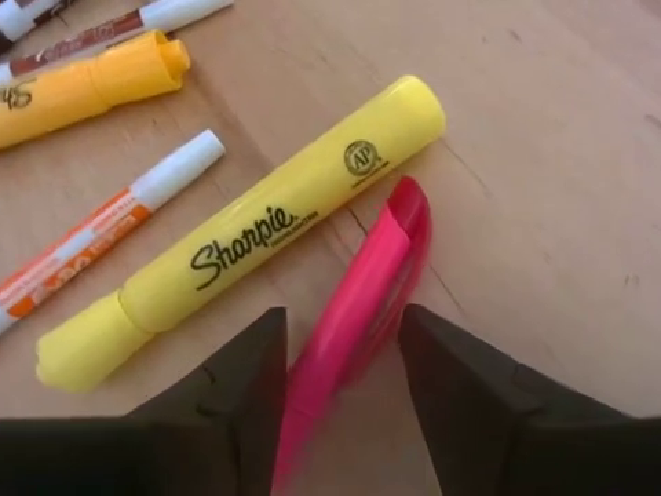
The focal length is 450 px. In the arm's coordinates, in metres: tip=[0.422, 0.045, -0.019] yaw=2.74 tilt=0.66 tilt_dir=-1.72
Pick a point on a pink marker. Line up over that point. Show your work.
Pink marker: pixel (361, 295)
Spot straight below the gripper: (351, 327)
Error right in the image: about 0.003 m
Error up in the image: about 0.006 m
Image right, in the arm's axes = (cos(yaw), sin(yaw)) = (cos(2.74), sin(2.74)) = (-0.920, 0.391)
Image up, in the arm's axes = (-sin(yaw), cos(yaw)) = (-0.391, -0.920)
Move = error right * image right + error up * image up = 0.003 * (-0.920, 0.391) + 0.006 * (-0.391, -0.920) = (-0.005, -0.004) m
Target = tip + move = (0.422, 0.045) + (-0.005, -0.004) = (0.417, 0.041) m
Distance to move = sqrt((-0.005)^2 + (-0.004)^2) = 0.006 m
Lined up already (within 0.02 m)? 0.006 < 0.02, so yes
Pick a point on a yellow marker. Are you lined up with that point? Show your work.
Yellow marker: pixel (259, 228)
Spot straight below the gripper: (351, 327)
Error right in the image: about -0.021 m
Error up in the image: about 0.023 m
Image right, in the arm's axes = (cos(yaw), sin(yaw)) = (cos(2.74), sin(2.74)) = (-0.920, 0.391)
Image up, in the arm's axes = (-sin(yaw), cos(yaw)) = (-0.391, -0.920)
Move = error right * image right + error up * image up = -0.021 * (-0.920, 0.391) + 0.023 * (-0.391, -0.920) = (0.010, -0.029) m
Target = tip + move = (0.422, 0.045) + (0.010, -0.029) = (0.432, 0.016) m
Distance to move = sqrt(0.010^2 + (-0.029)^2) = 0.031 m
Lined up (within 0.02 m)? 0.031 >= 0.02, so no
